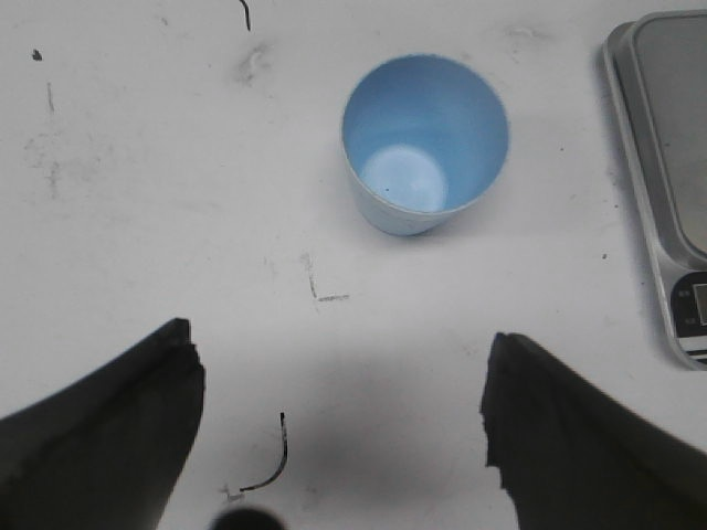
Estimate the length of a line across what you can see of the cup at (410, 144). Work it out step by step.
True size: about 8.5 cm
Opposite edges: (347, 157), (507, 125)
Size in the image = sqrt((507 - 347)^2 + (157 - 125)^2) = 163 px
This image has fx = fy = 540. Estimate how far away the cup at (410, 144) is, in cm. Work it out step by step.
Depth = focal length * true size / size in the image = 540 * 8.5 / 163 = 28.2 cm
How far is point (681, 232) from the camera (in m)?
0.281
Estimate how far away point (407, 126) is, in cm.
30.1
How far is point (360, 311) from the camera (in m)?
0.299
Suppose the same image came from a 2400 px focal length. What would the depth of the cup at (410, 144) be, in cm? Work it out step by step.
Depth = focal length * true size / size in the image = 2400 * 8.5 / 163 = 125.2 cm
